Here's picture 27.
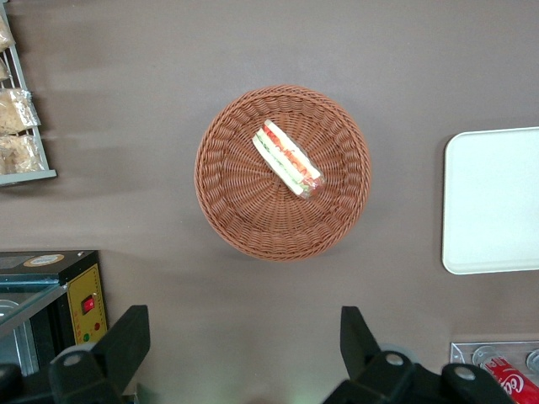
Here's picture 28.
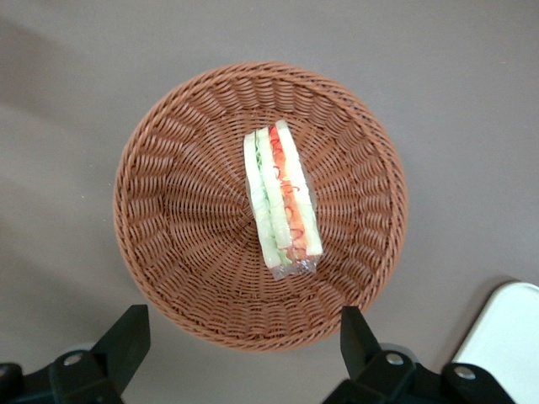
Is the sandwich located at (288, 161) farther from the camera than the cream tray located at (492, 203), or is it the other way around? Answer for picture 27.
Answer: cream tray
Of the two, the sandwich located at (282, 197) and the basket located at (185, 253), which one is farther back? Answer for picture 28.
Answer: basket
